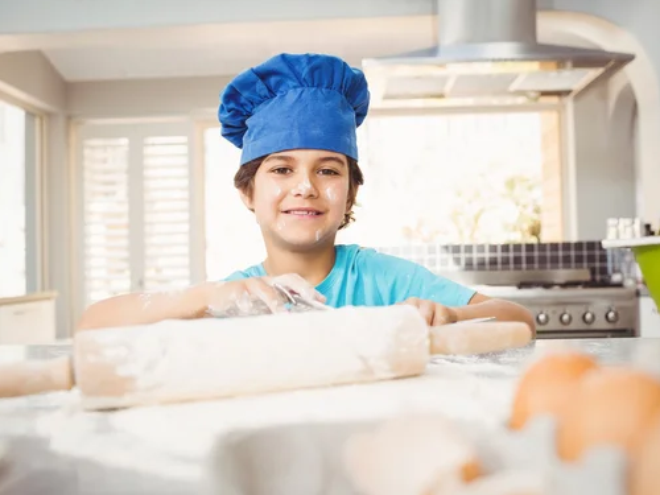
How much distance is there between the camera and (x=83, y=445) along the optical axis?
1.21 feet

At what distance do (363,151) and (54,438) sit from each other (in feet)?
17.4

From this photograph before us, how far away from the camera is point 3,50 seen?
9.82ft

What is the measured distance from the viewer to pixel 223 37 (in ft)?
9.41

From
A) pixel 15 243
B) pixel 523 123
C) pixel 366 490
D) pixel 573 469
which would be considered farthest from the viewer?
pixel 523 123

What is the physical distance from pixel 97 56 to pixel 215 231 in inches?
58.2

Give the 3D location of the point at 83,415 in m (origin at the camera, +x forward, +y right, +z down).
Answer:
(0.45, -0.16, 0.11)

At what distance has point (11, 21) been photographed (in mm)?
2770

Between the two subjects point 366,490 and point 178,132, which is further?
point 178,132

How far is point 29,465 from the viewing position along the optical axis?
33 centimetres

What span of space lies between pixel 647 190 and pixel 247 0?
1757 millimetres

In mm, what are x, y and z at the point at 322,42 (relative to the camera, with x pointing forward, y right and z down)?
(4008, -43, -1192)

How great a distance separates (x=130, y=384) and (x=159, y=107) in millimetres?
4401

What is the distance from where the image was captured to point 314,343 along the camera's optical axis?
0.48 m

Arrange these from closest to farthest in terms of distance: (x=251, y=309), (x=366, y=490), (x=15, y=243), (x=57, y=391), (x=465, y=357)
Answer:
(x=366, y=490) → (x=57, y=391) → (x=465, y=357) → (x=251, y=309) → (x=15, y=243)

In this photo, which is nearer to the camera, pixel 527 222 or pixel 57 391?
pixel 57 391

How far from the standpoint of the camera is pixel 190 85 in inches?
182

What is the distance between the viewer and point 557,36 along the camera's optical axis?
4096 mm

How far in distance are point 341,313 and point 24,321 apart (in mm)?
3005

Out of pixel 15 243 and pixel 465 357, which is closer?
pixel 465 357

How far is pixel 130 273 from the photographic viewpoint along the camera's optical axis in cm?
462

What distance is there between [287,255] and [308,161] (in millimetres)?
196

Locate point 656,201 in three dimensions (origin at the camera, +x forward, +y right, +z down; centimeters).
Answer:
(269, 127, -18)
